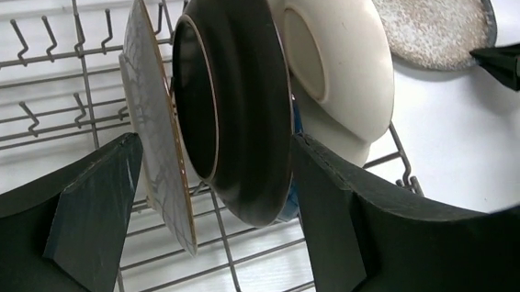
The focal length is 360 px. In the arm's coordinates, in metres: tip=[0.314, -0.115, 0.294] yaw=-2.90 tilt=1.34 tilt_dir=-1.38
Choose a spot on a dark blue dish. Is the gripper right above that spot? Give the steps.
Dark blue dish: pixel (240, 113)
Spot straight below the gripper: (173, 221)
Error right in the image ≈ 0.025 m
Error up in the image ≈ 0.039 m
Image right, in the arm's axes = (cos(yaw), sin(yaw)) = (cos(-2.90), sin(-2.90)) = (-0.971, -0.239)
Image up, in the arm's axes = (-sin(yaw), cos(yaw)) = (0.239, -0.971)
Move = error right · image right + error up · image up = 0.025 · (-0.971, -0.239) + 0.039 · (0.239, -0.971) = (-0.015, -0.044) m
New position = tip + move = (0.314, -0.115) + (-0.015, -0.044) = (0.299, -0.159) m
Distance to move = √((-0.015)² + (-0.044)²) = 0.046 m
Lined up (within 0.02 m)? 0.046 ≥ 0.02, so no
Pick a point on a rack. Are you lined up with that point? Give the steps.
Rack: pixel (24, 39)
Spot straight below the gripper: (173, 221)
Error right in the image ≈ -0.188 m
Error up in the image ≈ 0.195 m
Image right, in the arm's axes = (cos(yaw), sin(yaw)) = (cos(-2.90), sin(-2.90)) = (-0.971, -0.239)
Image up, in the arm's axes = (-sin(yaw), cos(yaw)) = (0.239, -0.971)
Move = error right · image right + error up · image up = -0.188 · (-0.971, -0.239) + 0.195 · (0.239, -0.971) = (0.229, -0.144) m
New position = tip + move = (0.314, -0.115) + (0.229, -0.144) = (0.543, -0.259) m
Distance to move = √(0.229² + (-0.144)²) = 0.271 m
Lined up (within 0.02 m)? 0.271 ≥ 0.02, so no
